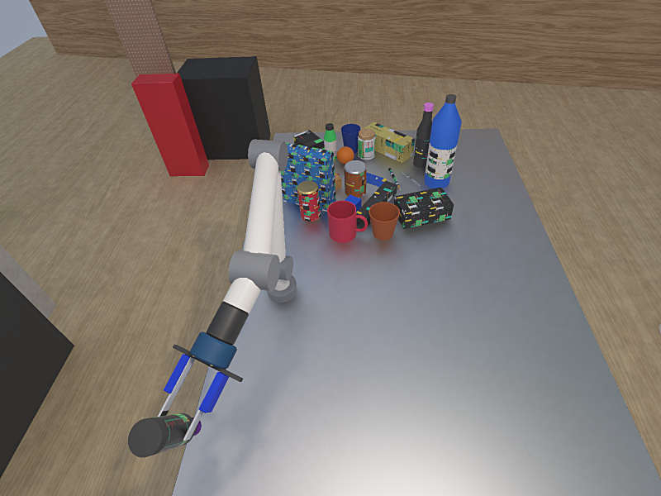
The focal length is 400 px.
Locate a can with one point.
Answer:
(355,178)

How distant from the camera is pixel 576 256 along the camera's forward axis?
7.303 feet

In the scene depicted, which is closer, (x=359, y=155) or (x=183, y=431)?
(x=183, y=431)

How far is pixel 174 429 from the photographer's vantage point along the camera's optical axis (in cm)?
58.1

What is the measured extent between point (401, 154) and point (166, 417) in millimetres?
1184

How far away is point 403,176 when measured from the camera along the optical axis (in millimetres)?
1438

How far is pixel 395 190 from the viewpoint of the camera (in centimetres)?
135.3

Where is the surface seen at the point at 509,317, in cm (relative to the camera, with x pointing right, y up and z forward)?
(45.4, -17.5, 100.7)

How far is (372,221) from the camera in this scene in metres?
1.180

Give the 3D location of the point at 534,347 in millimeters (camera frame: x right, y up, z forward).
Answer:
(487, -237, 945)

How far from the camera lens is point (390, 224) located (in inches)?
45.65

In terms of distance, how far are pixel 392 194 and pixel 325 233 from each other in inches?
11.10

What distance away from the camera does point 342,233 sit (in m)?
1.193

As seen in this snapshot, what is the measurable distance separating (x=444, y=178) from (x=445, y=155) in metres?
0.093

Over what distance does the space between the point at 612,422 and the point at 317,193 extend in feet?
3.005

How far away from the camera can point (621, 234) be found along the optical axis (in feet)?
7.629

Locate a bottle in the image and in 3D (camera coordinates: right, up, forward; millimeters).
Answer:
[423,137], at (323, 384, 1379)

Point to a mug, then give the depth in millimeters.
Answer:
(344,226), 1172 millimeters

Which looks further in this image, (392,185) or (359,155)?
(359,155)

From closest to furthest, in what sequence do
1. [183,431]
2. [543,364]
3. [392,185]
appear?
[183,431], [543,364], [392,185]
